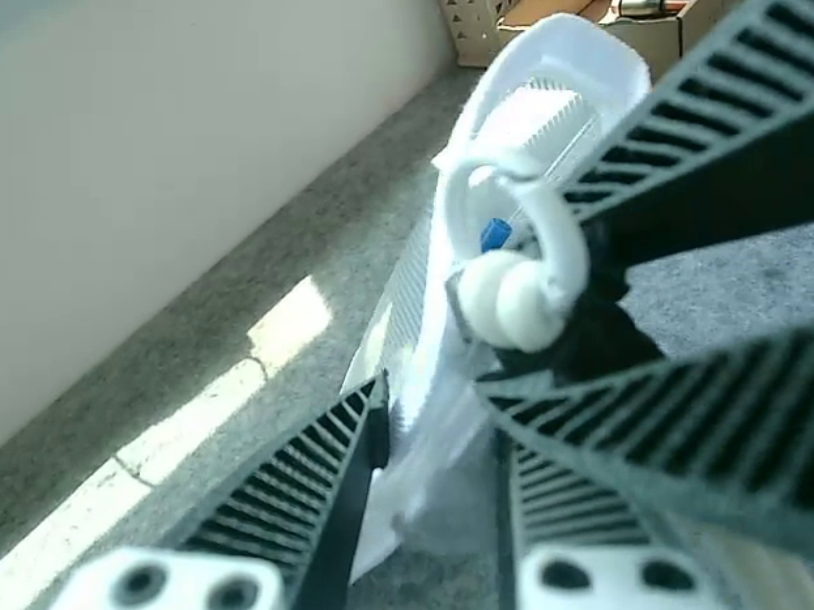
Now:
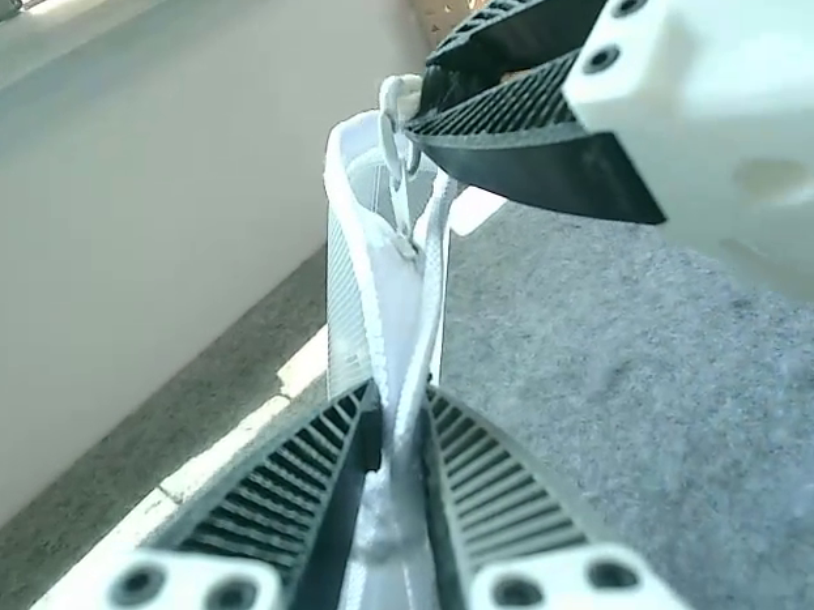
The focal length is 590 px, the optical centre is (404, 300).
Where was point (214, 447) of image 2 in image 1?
[176, 414]
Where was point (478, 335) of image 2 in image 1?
hidden
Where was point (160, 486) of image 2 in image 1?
[115, 456]
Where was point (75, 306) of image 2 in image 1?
[17, 253]
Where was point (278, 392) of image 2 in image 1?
[248, 355]
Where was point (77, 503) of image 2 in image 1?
[24, 472]
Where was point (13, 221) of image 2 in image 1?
out of view
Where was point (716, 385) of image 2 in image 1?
hidden
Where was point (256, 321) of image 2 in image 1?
[226, 275]
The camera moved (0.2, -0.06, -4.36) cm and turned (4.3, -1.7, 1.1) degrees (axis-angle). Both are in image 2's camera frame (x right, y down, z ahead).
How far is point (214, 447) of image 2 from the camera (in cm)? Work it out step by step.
Match in image 1: (176, 414)
Lens distortion: small
Without the rotation = (176, 414) rotated by (-4.3, 1.7, -1.1) degrees = (195, 463)
Parallax in x = 195 − 214 = -19 px
Pixels from centre = 195 − 404 = -209 px
Depth = (focal length × move right − pixels from centre × move ahead) ÷ parallax = (590 × 0.2 − (-209) × (-4.36)) ÷ (-19) = (118 − 911.24) ÷ (-19) = -793.24 ÷ (-19) = 41.7 cm
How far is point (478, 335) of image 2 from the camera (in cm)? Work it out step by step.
Match in image 1: hidden, so can't triangulate
Estimated depth ≈ 38.9 cm
